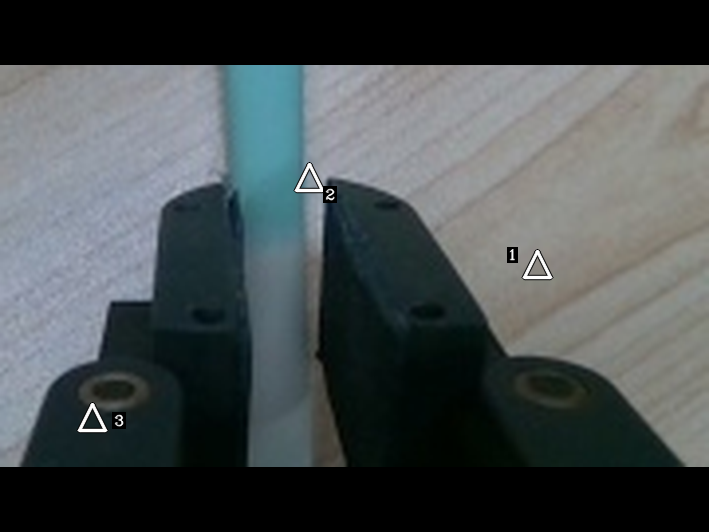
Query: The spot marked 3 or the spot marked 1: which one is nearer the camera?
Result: spot marked 3
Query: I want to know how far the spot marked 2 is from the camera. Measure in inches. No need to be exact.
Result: 4
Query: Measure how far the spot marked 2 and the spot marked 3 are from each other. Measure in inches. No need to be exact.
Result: 2
